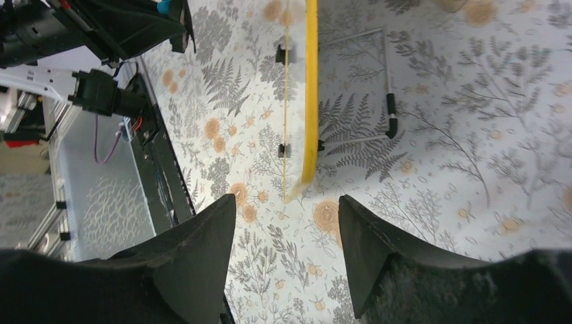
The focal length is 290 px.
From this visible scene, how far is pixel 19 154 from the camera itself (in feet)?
7.71

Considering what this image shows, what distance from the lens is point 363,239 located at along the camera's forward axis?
97 millimetres

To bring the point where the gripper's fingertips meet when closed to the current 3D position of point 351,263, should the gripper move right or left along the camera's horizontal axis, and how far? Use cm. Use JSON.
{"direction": "right", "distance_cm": 2.6}

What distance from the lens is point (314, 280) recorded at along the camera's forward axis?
1.313 ft

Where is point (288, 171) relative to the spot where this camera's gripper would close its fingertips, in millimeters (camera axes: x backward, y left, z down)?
(-297, 0, -8)

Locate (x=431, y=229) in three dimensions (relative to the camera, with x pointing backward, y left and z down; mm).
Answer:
(-328, -161, 72)

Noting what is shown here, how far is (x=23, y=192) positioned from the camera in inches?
90.01

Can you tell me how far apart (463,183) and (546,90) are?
0.385 ft

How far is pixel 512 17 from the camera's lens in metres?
0.31

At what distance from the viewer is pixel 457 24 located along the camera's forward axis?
13.30 inches

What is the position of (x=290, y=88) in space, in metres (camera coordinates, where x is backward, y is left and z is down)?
(-0.464, -0.003, -0.123)

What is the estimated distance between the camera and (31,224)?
84.24 inches

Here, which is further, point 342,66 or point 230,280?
point 230,280

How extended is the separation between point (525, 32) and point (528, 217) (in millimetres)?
190

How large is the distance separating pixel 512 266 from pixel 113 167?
86.2 cm

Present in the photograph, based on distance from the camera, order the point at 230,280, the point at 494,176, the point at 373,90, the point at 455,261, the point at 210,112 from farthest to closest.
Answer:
the point at 210,112 > the point at 230,280 > the point at 373,90 > the point at 494,176 > the point at 455,261

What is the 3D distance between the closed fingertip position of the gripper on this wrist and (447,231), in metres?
0.25

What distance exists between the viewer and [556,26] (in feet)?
0.94

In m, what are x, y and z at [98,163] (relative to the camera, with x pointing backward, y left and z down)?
(-0.805, 0.529, -0.006)

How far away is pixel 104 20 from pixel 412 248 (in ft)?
1.22

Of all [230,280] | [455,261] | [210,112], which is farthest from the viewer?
[210,112]

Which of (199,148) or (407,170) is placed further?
(199,148)

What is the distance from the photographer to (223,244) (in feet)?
0.40

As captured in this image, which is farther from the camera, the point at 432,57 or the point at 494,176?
the point at 432,57

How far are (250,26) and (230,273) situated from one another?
436 millimetres

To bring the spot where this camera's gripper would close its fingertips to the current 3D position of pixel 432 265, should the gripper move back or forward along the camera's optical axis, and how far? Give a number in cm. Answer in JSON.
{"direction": "back", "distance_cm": 9.1}

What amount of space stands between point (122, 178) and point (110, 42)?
1.565ft
